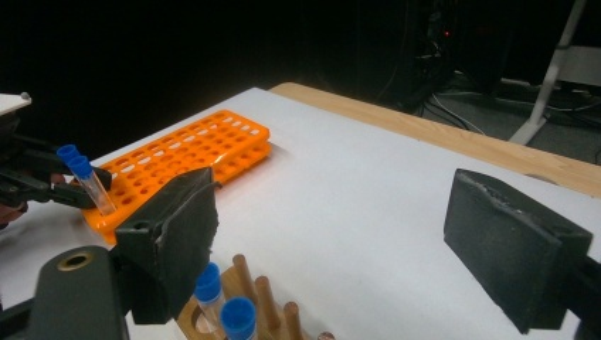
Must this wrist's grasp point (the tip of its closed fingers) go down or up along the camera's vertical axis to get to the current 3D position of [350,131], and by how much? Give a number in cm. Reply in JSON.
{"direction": "up", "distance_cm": 6.9}

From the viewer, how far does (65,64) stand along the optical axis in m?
0.86

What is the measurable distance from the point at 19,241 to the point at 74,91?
68.1 cm

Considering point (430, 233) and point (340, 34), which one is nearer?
point (430, 233)

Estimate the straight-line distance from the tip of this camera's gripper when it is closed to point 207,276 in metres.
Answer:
0.09

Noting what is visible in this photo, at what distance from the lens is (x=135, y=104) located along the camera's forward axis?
1.05 metres

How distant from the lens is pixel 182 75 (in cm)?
116.6

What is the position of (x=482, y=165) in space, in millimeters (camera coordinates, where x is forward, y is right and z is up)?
(397, 237, 6)

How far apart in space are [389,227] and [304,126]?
0.838 ft

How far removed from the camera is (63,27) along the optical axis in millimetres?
821

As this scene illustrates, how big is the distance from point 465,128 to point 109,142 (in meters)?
1.65

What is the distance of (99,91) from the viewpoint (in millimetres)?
951

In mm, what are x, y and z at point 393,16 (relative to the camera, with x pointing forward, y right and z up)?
(1406, 428, 704)

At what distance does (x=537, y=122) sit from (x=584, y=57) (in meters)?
0.32

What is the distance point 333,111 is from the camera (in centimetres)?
60.5

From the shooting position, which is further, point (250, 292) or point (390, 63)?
point (390, 63)

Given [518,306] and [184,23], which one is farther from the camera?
[184,23]

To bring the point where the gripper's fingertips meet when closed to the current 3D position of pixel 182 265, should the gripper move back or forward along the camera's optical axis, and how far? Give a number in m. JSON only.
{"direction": "back", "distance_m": 0.039}

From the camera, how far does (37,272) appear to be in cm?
33.8

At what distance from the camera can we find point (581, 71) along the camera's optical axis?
52.01 inches

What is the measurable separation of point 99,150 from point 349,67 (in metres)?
1.22

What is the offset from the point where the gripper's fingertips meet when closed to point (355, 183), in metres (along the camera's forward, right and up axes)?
(0.286, 0.062, -0.011)

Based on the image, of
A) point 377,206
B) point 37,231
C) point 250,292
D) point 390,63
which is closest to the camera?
point 250,292

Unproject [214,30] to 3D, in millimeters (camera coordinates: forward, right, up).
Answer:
(1219, -339, 553)

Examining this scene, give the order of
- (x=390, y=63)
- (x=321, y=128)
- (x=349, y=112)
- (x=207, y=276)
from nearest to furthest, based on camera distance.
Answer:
(x=207, y=276), (x=321, y=128), (x=349, y=112), (x=390, y=63)

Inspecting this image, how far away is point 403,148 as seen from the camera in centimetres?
44.6

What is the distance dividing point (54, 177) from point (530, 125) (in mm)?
1829
